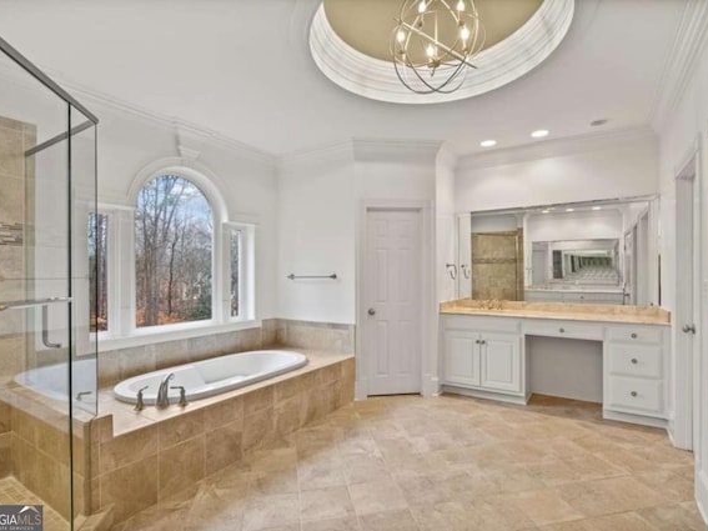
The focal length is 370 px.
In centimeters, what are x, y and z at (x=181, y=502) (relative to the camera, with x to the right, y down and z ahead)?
(-95, 132, 211)

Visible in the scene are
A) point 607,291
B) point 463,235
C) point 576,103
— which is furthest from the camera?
point 463,235

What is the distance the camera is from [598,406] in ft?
11.2

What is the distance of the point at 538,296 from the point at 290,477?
2.91m

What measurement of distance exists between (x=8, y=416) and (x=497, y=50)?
3.72m

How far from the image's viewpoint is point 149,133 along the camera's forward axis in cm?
313

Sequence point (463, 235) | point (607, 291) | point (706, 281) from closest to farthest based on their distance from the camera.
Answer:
point (706, 281) → point (607, 291) → point (463, 235)

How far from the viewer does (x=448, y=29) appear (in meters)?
2.30

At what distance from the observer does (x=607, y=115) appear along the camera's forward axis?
9.90ft

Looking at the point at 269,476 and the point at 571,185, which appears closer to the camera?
the point at 269,476

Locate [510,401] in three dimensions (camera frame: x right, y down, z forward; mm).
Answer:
(1509, 1312, 3558)

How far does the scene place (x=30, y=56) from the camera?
2.29 meters

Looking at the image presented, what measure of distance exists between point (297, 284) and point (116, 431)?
7.54ft

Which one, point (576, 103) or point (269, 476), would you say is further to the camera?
point (576, 103)

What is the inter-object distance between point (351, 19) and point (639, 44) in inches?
65.9

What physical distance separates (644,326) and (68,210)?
4.20m

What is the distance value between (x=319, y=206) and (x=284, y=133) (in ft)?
2.67

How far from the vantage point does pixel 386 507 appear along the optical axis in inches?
79.6

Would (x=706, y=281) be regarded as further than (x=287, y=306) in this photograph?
No

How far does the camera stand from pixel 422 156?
3.77 m

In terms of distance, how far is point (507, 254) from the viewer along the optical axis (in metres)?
3.96

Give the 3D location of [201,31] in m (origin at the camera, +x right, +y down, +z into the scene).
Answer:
(-0.82, -1.27, 2.06)

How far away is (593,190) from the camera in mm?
3501
